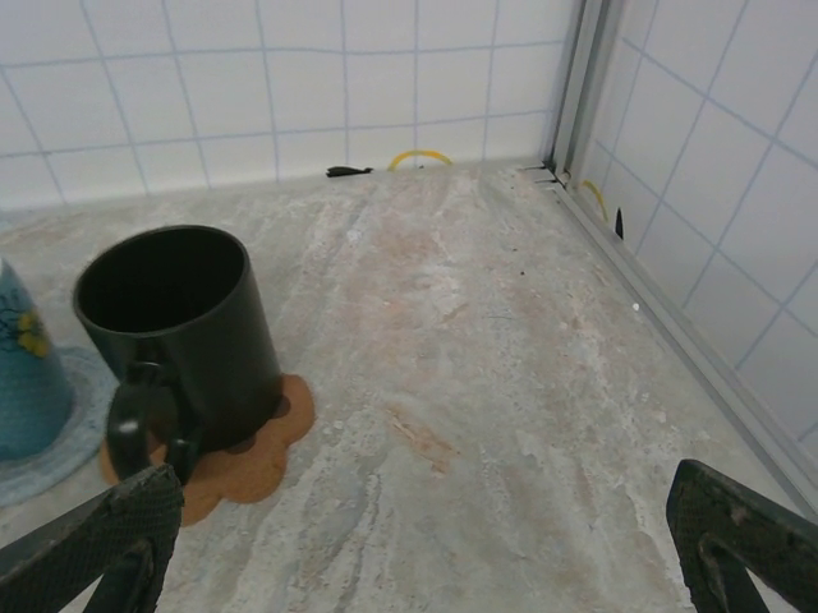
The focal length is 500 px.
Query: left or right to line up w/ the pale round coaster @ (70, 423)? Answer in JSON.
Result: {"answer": "left"}
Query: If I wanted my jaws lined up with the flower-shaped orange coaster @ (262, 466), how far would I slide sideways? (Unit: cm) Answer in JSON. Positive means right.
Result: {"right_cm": -8.5}
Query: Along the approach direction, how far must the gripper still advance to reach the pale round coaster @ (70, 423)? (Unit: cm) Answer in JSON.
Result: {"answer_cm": 15.6}
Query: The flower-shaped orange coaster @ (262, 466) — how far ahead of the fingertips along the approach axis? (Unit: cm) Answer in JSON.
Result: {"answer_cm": 13.3}
